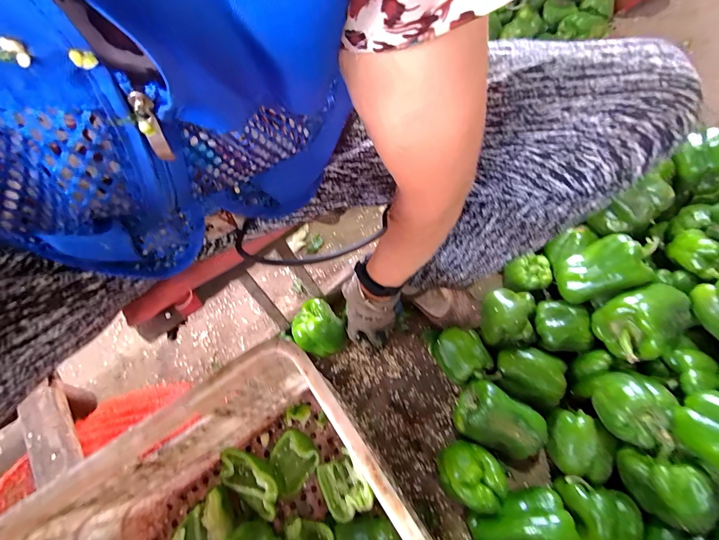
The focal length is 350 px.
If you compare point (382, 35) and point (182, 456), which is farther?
point (182, 456)

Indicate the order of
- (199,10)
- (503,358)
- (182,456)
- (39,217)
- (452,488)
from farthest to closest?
(503,358), (452,488), (182,456), (39,217), (199,10)

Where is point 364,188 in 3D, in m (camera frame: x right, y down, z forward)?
(0.005, -0.079, 0.336)

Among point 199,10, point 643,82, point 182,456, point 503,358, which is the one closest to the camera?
point 199,10

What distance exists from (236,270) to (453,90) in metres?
0.29

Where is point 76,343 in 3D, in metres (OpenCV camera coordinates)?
(-0.250, 0.065, 0.304)

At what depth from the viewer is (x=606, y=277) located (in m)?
0.51

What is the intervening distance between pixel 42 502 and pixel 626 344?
2.241ft

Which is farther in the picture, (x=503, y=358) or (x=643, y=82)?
(x=503, y=358)

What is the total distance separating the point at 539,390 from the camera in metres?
0.54

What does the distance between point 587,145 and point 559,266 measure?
33.6 centimetres

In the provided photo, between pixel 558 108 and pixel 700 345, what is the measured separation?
0.47m

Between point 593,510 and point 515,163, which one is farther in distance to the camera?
point 593,510

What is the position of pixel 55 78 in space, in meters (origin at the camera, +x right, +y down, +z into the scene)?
(-0.116, -0.073, 0.131)

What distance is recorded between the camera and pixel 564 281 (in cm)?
55.7

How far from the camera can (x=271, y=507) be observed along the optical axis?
0.49 meters

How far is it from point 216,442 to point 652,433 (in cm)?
57.9

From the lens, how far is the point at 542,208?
367mm

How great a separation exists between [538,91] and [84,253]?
369mm

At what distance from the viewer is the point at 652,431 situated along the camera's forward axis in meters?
0.44

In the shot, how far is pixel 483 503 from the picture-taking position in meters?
0.47

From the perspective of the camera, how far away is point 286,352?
1.174 feet

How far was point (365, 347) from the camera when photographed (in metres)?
0.64
